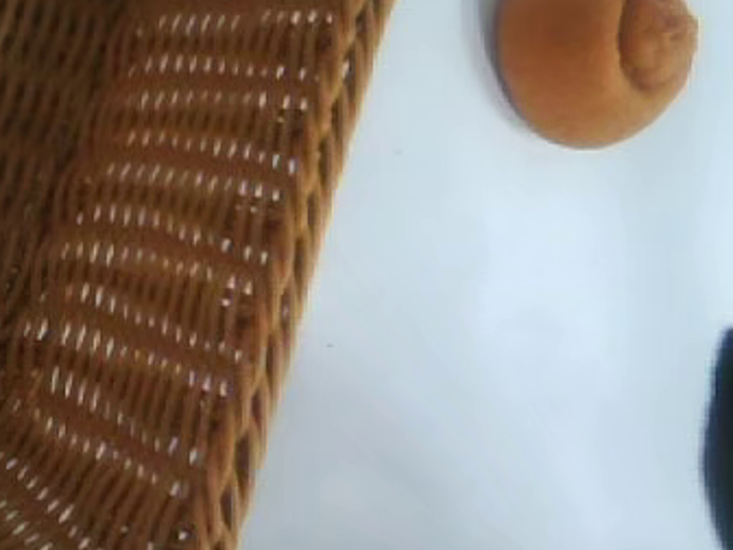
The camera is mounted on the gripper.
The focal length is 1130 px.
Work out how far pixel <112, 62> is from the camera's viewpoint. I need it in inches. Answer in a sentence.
Along the camera's viewing axis, pixel <112, 62> is 12.2 in out.

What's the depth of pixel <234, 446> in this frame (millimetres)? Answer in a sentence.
Along the camera's viewing axis, pixel <234, 446> is 257 mm out.

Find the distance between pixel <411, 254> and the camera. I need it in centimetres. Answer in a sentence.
The estimated depth of pixel <411, 254> from the camera is 42.1 cm.

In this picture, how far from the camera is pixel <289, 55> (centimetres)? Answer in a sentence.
Pixel <289, 55> sits 27.1 cm from the camera.

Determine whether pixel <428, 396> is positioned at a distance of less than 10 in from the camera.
no

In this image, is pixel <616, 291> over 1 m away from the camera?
no

